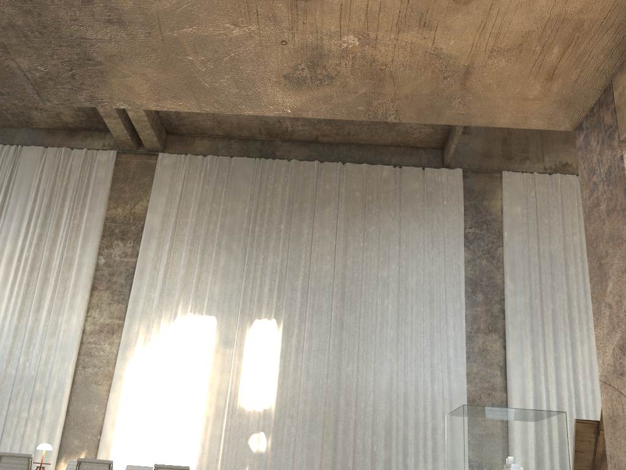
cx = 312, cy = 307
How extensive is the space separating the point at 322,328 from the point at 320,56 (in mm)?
8525

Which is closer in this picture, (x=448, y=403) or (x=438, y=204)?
(x=448, y=403)

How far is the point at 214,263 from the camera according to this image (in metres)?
12.7

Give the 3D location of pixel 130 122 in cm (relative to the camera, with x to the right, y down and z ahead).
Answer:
(-453, -459, 1335)

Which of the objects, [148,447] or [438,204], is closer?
[148,447]

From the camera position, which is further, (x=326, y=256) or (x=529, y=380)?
(x=326, y=256)

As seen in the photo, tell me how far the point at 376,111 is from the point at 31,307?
1082cm

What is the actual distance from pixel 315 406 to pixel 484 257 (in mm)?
5353

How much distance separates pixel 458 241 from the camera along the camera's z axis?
12784 millimetres

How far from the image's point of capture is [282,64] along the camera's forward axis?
13.1 ft

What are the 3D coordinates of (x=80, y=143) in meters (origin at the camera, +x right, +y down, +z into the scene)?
(-6.07, -4.28, 14.02)

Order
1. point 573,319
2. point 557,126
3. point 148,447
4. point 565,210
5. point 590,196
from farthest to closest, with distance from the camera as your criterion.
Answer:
point 565,210
point 573,319
point 148,447
point 557,126
point 590,196

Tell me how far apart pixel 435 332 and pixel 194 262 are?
5.83 metres

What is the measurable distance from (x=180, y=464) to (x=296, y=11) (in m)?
9.66

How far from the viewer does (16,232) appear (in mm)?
13024

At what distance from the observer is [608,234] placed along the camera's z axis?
3817mm

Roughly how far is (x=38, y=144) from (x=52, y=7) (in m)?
11.9

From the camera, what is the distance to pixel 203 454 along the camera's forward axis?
445 inches

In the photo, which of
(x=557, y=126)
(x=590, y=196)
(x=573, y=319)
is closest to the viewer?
(x=590, y=196)

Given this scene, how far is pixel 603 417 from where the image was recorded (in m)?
3.72

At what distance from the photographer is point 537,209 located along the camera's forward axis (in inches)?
510

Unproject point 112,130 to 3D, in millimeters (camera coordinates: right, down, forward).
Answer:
(-4925, -4338, 13175)

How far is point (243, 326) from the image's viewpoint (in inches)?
481
